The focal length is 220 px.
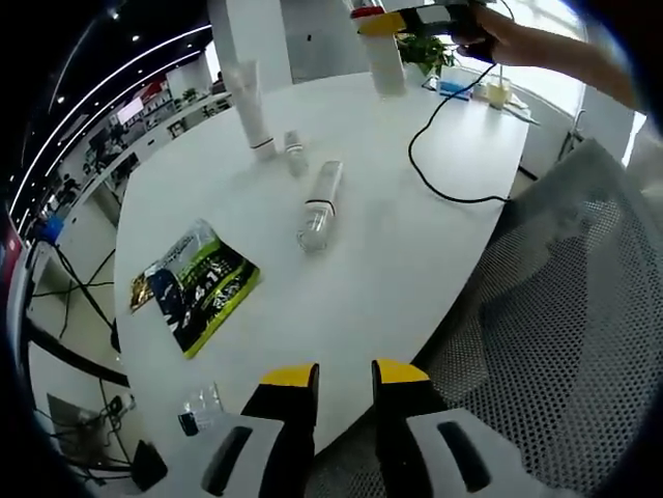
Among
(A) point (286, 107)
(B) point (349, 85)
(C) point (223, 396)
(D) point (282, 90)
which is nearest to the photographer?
(C) point (223, 396)

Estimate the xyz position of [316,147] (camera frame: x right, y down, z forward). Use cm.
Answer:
(-4.3, -19.6, 33.8)

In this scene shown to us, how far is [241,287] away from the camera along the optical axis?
18.9 centimetres

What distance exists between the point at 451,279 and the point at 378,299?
7.0cm

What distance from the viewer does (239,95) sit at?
8.89 inches

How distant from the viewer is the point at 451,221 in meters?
0.22

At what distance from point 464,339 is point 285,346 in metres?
0.15

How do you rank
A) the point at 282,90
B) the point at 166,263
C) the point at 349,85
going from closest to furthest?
the point at 166,263
the point at 349,85
the point at 282,90

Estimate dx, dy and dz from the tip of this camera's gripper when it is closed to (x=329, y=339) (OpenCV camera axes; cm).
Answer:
(-0.6, 0.8, 3.6)

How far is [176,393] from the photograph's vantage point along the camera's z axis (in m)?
0.13

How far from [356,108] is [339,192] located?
0.39 meters

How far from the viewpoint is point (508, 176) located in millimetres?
272

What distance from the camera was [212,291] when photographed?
0.19m

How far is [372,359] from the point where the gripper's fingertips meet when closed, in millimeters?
41

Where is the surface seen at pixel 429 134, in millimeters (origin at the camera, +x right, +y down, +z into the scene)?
(174, -255, 356)

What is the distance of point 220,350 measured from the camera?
15.8 centimetres

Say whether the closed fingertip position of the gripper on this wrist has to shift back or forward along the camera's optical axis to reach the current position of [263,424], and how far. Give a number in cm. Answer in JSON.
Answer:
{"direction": "back", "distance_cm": 6.9}

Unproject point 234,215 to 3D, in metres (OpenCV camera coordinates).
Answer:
(-0.138, -0.061, 0.255)

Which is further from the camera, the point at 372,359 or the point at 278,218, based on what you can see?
the point at 278,218

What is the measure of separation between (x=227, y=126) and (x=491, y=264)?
0.78 metres

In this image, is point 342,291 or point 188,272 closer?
point 342,291

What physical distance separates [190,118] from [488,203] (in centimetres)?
490.8

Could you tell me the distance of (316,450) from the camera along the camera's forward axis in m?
0.11

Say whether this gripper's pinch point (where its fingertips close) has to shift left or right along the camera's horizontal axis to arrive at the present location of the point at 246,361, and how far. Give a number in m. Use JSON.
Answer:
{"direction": "left", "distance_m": 0.075}

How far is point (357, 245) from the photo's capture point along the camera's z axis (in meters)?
0.21

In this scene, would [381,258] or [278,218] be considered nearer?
[381,258]

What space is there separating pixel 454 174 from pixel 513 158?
22.0 cm
